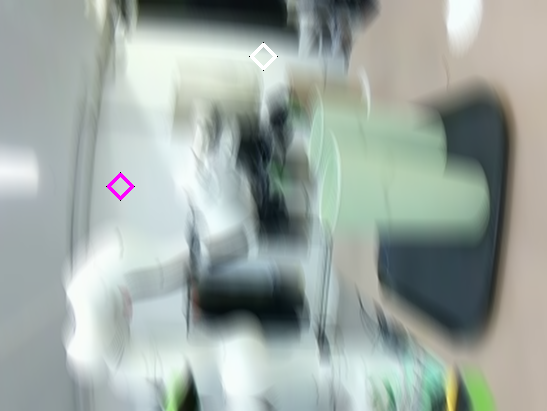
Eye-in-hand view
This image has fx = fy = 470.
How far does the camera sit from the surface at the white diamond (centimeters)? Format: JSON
{"answer_cm": 447}
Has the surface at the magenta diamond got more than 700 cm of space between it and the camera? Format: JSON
{"answer": false}
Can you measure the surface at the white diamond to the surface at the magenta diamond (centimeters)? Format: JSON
{"answer_cm": 183}
